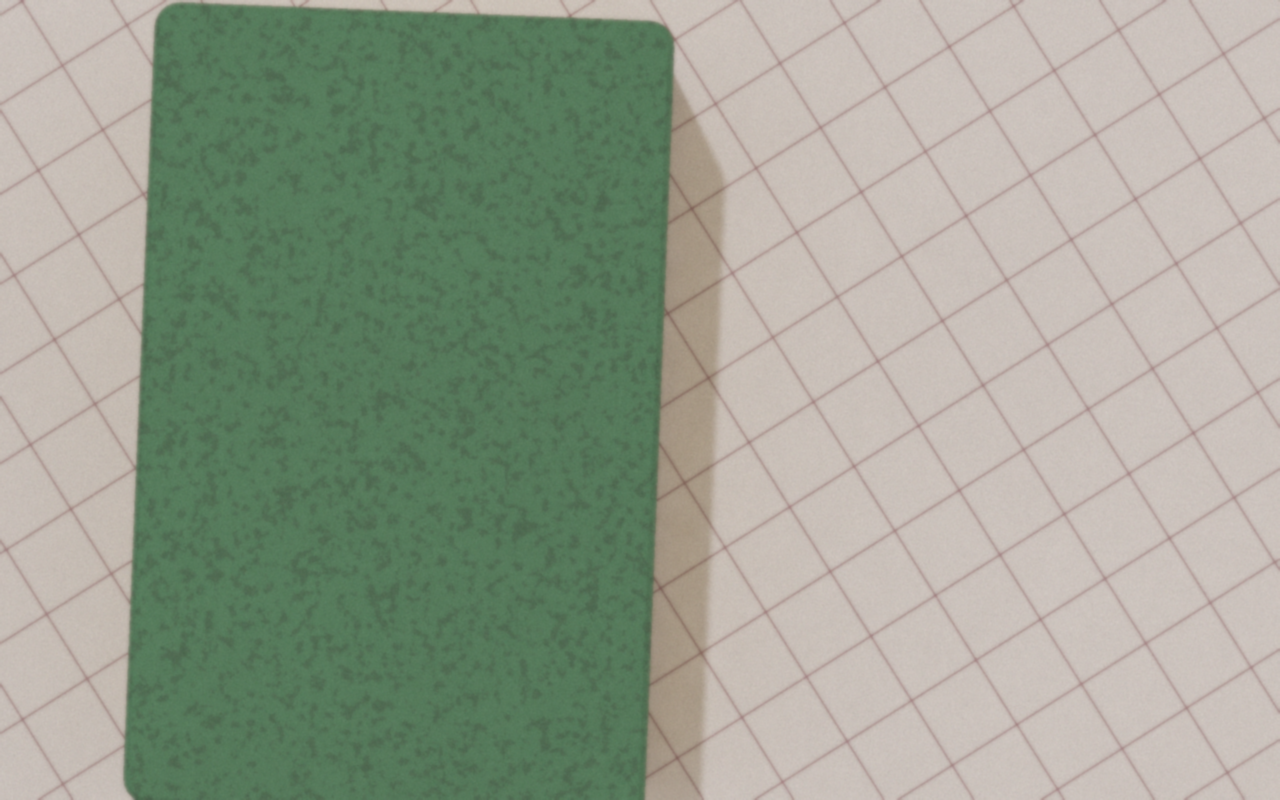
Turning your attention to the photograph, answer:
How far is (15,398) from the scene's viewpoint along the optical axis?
0.538m

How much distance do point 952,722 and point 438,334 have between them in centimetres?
10.3

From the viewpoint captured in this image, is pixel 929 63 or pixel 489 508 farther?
pixel 929 63

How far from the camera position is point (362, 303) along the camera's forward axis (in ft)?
1.631

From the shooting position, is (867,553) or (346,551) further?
(867,553)

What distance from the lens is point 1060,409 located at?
0.538 meters

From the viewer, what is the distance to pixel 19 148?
53.8cm

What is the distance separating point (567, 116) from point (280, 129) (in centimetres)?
4.0

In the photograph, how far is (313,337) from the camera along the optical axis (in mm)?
497

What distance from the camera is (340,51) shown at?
49.8cm

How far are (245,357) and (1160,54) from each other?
0.148m

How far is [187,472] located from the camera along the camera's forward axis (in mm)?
497

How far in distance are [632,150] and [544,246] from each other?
1.8 cm

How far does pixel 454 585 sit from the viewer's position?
1.630 ft

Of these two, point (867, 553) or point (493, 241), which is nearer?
point (493, 241)

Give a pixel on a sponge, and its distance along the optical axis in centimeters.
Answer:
(398,405), 49.7 centimeters

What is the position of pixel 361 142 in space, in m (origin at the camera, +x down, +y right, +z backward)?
(-0.036, -0.039, -0.498)

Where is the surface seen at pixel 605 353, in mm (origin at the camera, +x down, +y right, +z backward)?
(-7, -5, -497)
